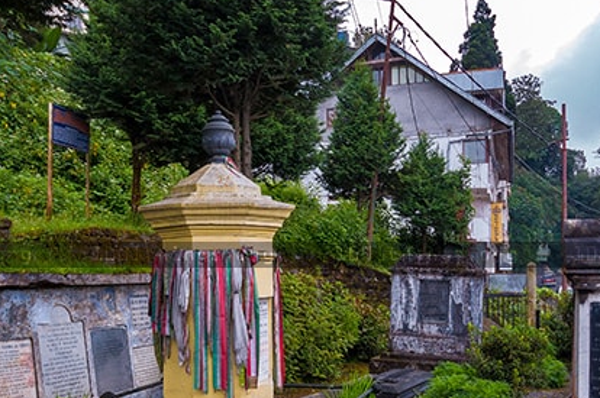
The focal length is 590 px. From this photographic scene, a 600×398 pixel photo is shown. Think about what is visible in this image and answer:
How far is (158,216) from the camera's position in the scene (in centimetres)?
586

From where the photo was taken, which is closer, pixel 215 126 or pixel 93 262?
pixel 215 126

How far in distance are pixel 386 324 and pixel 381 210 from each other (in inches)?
189

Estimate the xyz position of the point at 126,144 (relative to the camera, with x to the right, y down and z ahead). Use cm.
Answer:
(-475, -140, 1627)

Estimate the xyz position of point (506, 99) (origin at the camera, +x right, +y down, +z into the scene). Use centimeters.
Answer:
(1187, -551, 3504)

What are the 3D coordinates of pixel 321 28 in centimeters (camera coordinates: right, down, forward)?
(36, -295, 1089)

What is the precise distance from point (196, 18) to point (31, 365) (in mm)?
6274

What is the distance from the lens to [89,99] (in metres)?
11.2

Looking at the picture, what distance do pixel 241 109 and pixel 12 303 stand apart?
5.78m

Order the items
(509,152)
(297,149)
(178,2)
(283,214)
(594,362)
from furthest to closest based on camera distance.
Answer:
(509,152) → (297,149) → (178,2) → (283,214) → (594,362)

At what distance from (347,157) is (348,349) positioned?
588 centimetres

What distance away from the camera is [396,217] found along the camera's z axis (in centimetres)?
1783

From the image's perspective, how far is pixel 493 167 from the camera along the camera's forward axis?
27.4 m

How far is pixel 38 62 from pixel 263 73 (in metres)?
9.00

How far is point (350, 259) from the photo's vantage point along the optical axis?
14.7 metres

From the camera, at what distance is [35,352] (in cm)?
659

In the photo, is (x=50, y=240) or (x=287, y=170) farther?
(x=287, y=170)

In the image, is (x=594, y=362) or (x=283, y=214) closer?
(x=594, y=362)

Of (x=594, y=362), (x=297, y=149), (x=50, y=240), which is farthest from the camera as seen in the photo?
(x=297, y=149)

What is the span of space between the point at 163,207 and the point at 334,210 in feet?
32.9

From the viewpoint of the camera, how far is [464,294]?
43.1 ft

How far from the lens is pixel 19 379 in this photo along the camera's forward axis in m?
6.32

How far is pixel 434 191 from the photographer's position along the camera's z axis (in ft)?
54.9
